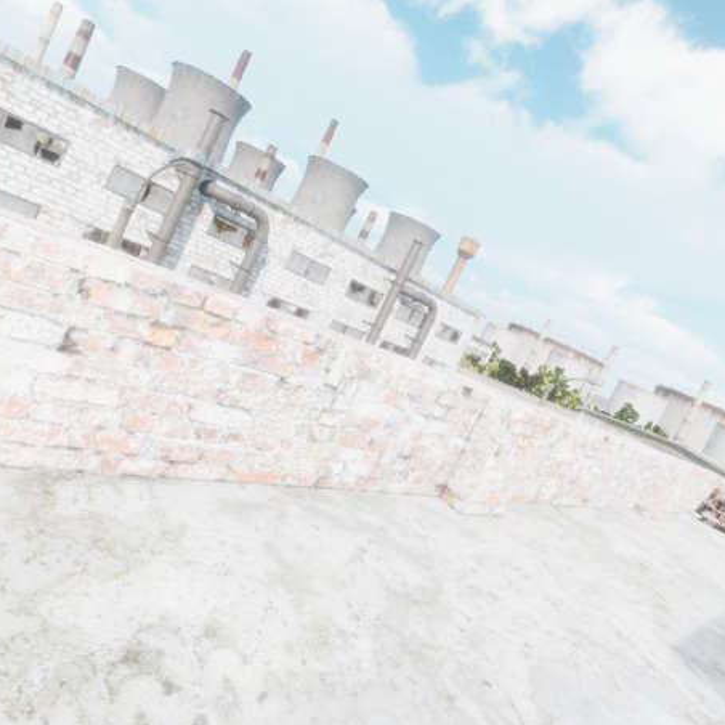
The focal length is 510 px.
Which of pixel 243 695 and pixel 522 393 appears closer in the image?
pixel 243 695

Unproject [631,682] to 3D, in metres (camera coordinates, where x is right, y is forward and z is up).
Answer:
(1.21, 2.56, -1.43)

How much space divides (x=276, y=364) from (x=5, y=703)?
1.44 metres

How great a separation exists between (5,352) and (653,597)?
4295mm

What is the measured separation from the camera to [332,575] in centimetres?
216

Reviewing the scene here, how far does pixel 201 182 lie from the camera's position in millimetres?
20780

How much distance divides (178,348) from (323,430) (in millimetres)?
969

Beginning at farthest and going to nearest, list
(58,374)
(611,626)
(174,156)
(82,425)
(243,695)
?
1. (174,156)
2. (611,626)
3. (82,425)
4. (58,374)
5. (243,695)

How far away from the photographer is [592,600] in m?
3.29

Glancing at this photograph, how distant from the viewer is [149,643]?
1429 millimetres

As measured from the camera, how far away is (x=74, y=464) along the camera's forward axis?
193cm

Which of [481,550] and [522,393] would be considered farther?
[522,393]

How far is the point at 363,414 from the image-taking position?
113 inches

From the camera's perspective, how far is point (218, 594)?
1.73 metres

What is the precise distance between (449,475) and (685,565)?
10.8 ft

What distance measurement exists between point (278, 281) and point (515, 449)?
22.7 metres

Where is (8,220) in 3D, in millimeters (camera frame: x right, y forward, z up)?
(-1109, 1527, 447)

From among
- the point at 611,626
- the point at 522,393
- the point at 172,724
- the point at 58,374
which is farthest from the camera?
the point at 522,393

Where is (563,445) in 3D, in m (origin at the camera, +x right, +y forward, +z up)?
(1.80, 4.79, -0.71)

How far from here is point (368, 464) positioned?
307 cm

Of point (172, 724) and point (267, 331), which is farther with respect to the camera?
point (267, 331)

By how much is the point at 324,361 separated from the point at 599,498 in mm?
4692

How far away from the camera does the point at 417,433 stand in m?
3.26
